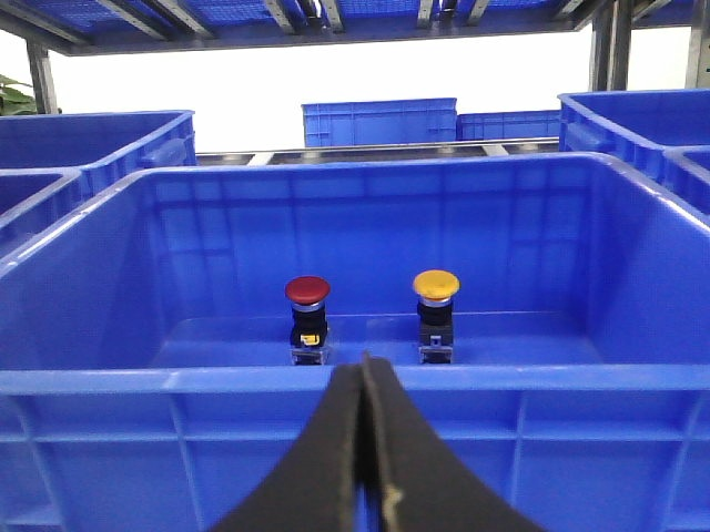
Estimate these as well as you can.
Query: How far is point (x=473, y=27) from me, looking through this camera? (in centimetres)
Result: About 202.1 centimetres
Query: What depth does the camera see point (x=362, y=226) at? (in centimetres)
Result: About 51.5 centimetres
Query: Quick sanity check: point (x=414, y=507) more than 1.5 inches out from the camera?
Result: Yes
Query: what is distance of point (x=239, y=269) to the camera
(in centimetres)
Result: About 54.0 centimetres
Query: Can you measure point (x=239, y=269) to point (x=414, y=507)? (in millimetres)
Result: About 490 millimetres
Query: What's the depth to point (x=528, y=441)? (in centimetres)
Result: About 22.3 centimetres
